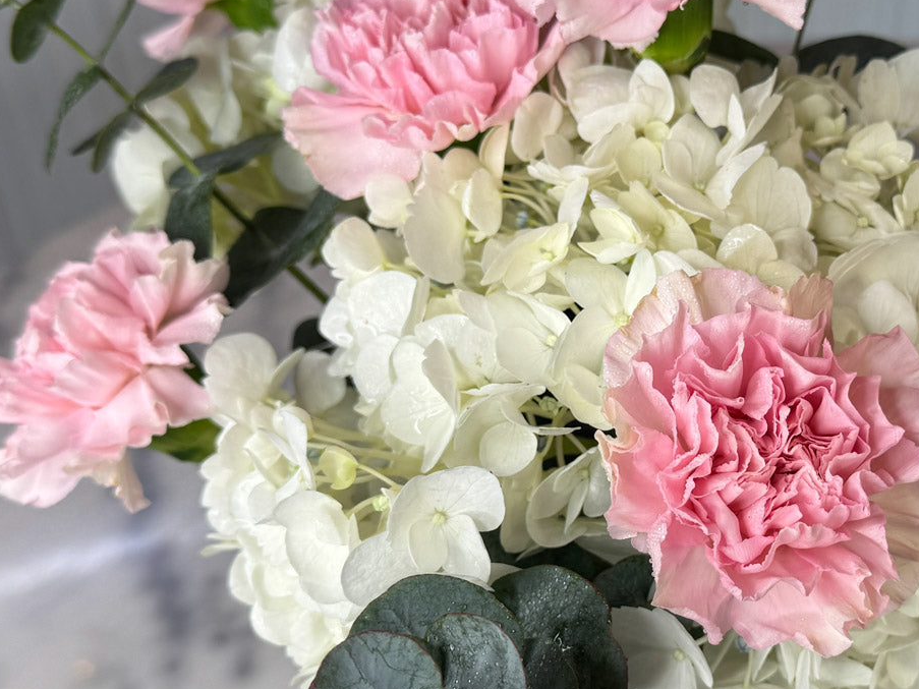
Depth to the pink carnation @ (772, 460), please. ~14.6 in
